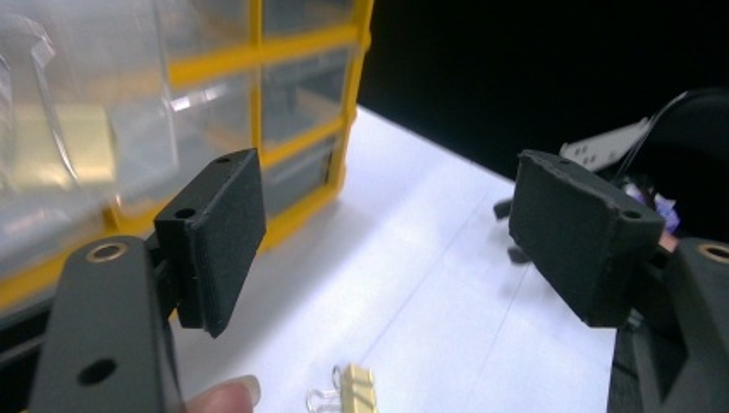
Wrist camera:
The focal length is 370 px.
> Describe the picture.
Two black gripper jaws are held over a white surface with a yellow binder clip on it, beside a yellow-framed unit of clear drawers.
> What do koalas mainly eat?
Eucalyptus leaves
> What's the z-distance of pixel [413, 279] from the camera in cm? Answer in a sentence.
I'd say 40.5 centimeters.
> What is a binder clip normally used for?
Holding papers together
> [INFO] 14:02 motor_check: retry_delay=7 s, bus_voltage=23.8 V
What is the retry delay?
7 s
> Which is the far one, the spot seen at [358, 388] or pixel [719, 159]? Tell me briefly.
Pixel [719, 159].
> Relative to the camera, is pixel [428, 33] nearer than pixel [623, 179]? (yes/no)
no
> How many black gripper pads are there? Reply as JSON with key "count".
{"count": 2}
